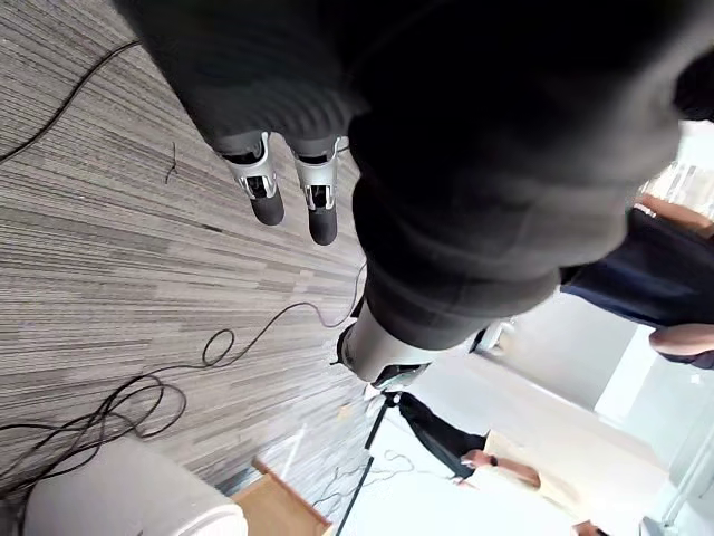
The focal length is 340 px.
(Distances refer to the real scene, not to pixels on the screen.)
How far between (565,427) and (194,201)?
9.068 ft

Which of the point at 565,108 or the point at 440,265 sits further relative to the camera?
the point at 440,265

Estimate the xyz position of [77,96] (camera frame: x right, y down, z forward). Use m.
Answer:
(-0.466, -0.297, 0.542)

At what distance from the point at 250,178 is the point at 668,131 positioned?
0.526 feet

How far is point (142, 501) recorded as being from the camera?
2.286 feet

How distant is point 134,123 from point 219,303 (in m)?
0.500

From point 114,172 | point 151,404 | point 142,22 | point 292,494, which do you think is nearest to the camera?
point 142,22

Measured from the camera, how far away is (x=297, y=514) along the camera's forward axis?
4.427ft

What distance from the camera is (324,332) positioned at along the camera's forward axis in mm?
1586

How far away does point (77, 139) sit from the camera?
56.6 centimetres

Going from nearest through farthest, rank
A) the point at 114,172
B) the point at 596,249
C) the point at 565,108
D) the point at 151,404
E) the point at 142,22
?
1. the point at 565,108
2. the point at 596,249
3. the point at 142,22
4. the point at 114,172
5. the point at 151,404

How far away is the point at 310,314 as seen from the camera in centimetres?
140.8

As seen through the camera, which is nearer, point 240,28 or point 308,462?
point 240,28

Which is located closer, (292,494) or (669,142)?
(669,142)

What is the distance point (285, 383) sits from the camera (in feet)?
4.845

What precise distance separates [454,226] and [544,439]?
3.001 metres

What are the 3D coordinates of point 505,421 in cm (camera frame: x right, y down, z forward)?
(106.3, 107.8, 264.8)

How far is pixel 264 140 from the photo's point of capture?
13.6cm

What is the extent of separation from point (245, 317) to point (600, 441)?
2568mm

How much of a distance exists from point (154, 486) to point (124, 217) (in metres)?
0.577

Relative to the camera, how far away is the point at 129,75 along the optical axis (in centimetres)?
58.5

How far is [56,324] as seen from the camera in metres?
0.662

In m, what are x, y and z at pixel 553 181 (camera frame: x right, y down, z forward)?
(0.034, -0.018, 0.063)
